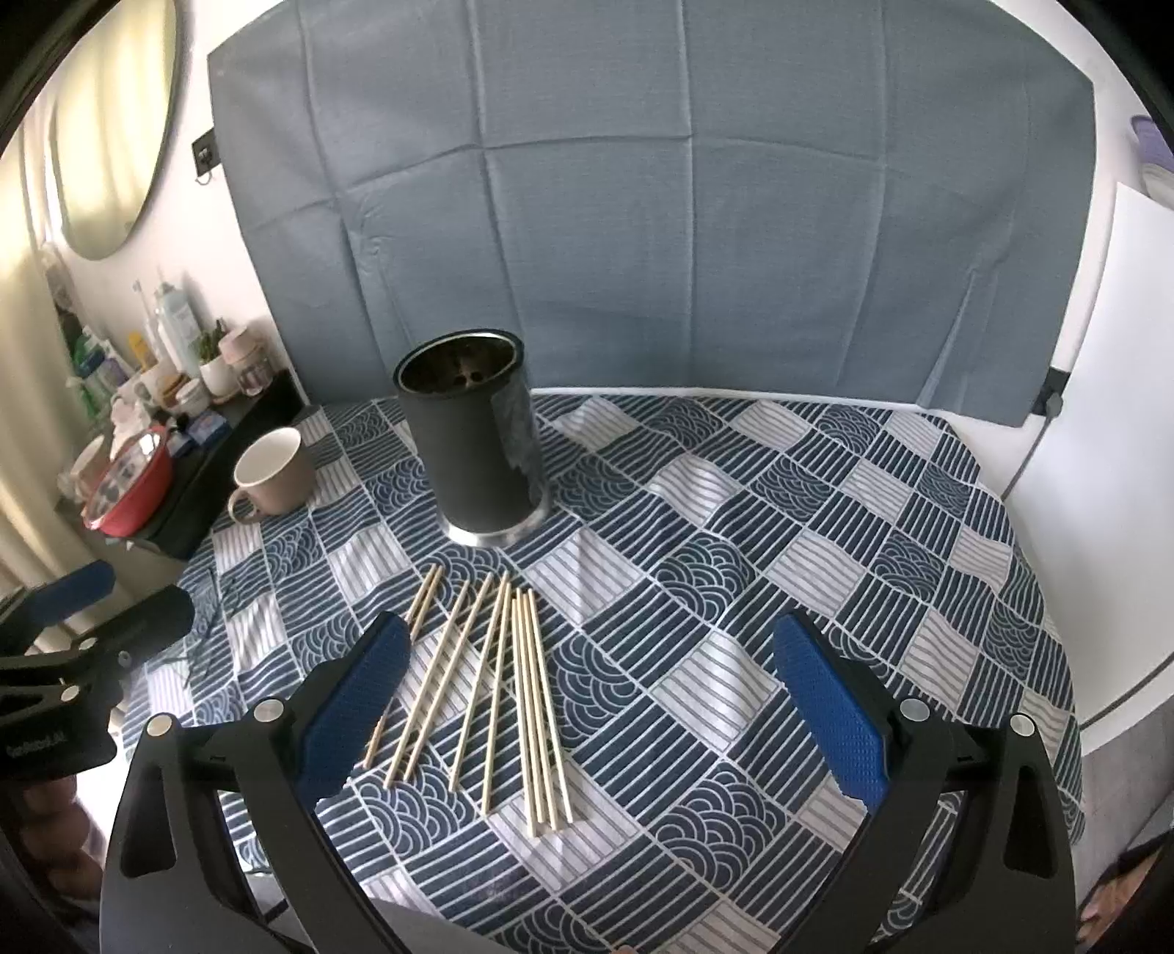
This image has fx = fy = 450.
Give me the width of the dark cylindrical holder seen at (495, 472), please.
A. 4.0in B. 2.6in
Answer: A. 4.0in
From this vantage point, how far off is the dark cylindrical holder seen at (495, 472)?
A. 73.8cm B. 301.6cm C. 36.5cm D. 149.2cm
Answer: C. 36.5cm
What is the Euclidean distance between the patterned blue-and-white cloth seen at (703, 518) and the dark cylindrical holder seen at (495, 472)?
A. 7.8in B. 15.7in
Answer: A. 7.8in
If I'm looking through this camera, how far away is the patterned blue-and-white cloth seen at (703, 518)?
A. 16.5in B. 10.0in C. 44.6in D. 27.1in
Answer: A. 16.5in
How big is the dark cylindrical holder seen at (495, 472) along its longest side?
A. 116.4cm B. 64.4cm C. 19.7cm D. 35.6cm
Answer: C. 19.7cm
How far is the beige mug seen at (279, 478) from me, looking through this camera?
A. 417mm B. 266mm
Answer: A. 417mm
